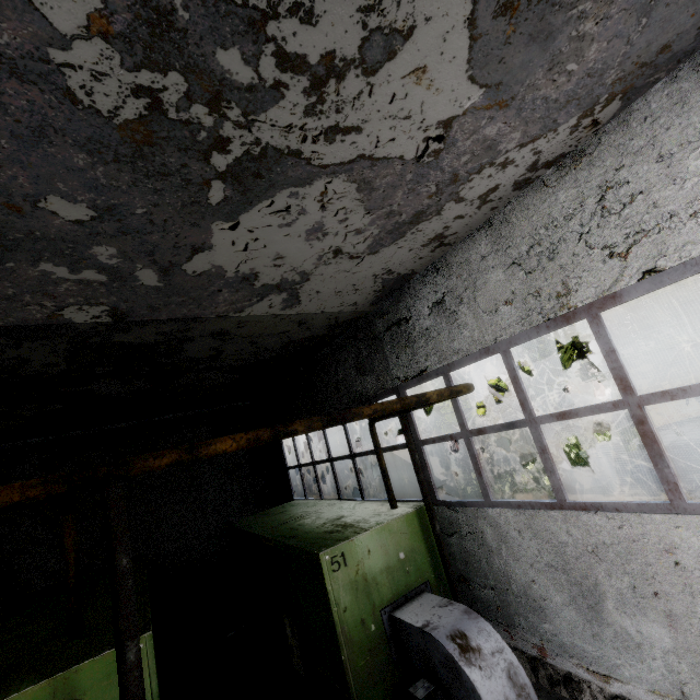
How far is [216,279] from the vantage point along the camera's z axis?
4965mm

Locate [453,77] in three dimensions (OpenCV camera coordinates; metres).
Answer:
(0.86, -2.28, 2.93)

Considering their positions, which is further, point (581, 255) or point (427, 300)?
point (427, 300)

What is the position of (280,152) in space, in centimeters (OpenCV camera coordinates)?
(-63, -180, 319)

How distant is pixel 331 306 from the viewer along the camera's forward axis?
7129mm

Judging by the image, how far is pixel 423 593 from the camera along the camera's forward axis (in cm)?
503

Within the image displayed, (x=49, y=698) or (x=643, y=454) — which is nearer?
(x=49, y=698)

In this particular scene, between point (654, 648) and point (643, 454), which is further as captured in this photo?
point (643, 454)

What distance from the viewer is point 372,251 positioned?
5375mm

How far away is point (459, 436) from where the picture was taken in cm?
628

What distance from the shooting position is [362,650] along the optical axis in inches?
175

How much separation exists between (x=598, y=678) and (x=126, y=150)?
26.4 feet

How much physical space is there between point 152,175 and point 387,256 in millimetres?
3510

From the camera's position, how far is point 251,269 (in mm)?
4961

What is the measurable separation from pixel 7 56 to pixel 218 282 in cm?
312

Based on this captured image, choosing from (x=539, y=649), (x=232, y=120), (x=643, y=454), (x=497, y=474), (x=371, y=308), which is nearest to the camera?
(x=232, y=120)

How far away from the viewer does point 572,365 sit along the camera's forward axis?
26.2ft

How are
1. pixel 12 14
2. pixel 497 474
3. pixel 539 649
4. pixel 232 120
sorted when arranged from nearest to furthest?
pixel 12 14 < pixel 232 120 < pixel 539 649 < pixel 497 474

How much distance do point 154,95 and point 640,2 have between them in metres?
3.77

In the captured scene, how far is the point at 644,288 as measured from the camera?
389 cm

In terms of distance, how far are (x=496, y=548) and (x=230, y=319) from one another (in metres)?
6.04

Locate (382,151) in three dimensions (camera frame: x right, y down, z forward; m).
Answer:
(0.32, -1.99, 3.50)

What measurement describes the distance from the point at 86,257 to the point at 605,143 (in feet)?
19.6
